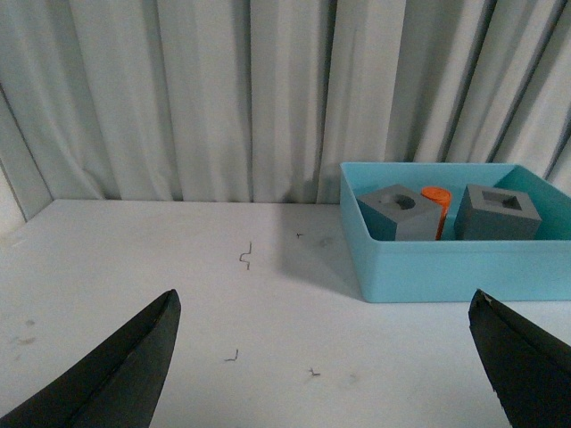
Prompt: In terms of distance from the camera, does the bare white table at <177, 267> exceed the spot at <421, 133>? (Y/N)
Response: N

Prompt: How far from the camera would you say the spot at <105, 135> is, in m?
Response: 0.588

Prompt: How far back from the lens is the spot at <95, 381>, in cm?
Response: 6.6

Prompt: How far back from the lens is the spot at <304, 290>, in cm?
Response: 48.6

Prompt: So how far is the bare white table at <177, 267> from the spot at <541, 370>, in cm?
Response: 49.5

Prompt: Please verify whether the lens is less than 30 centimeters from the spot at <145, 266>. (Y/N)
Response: N

